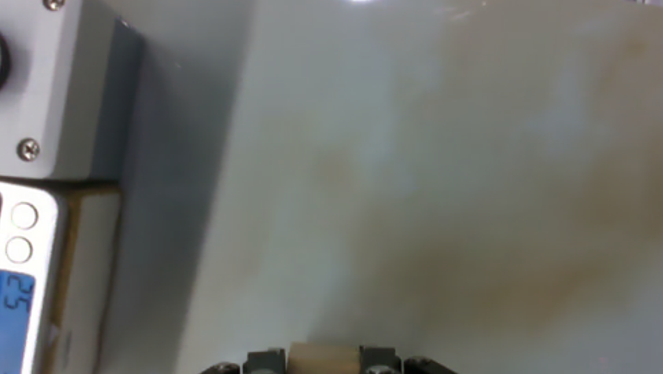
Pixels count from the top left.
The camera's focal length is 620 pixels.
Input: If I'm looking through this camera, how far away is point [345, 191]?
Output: Somewhere near 0.283 m.
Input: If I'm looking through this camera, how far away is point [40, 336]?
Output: Somewhere near 0.225 m.
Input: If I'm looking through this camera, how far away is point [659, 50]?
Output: Somewhere near 0.286 m.
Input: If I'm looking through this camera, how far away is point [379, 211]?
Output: Somewhere near 0.284 m.
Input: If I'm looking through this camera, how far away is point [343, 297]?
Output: Somewhere near 0.283 m.
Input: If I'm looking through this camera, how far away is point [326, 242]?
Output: Somewhere near 0.283 m.
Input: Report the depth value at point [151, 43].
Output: Approximately 0.284 m.
